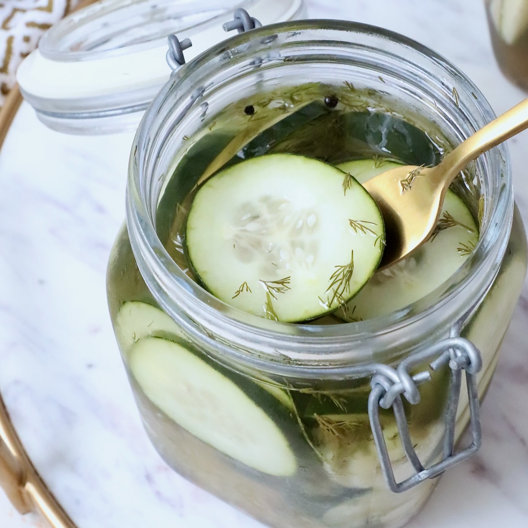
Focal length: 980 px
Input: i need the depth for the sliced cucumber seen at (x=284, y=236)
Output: 0.260m or so.
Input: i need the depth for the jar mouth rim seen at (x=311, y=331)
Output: 0.225m or so.
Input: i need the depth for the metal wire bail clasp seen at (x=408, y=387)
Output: 0.223m or so.
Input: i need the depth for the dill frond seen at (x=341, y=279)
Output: 0.247m or so.
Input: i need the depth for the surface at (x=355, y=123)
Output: 0.308m or so.
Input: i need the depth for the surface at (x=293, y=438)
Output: 0.248m or so.
